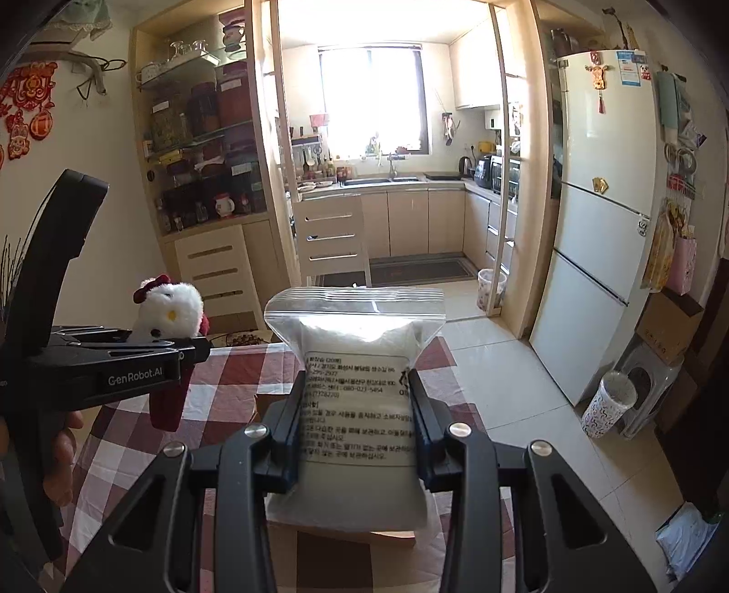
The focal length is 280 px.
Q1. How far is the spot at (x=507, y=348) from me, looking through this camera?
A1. About 1555 millimeters from the camera.

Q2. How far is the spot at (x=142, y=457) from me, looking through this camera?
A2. About 385 millimeters from the camera.

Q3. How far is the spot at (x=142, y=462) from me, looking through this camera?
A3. About 375 millimeters from the camera.

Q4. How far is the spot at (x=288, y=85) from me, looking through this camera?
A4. About 2185 millimeters from the camera.

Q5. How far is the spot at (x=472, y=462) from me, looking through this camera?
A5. About 62 millimeters from the camera.

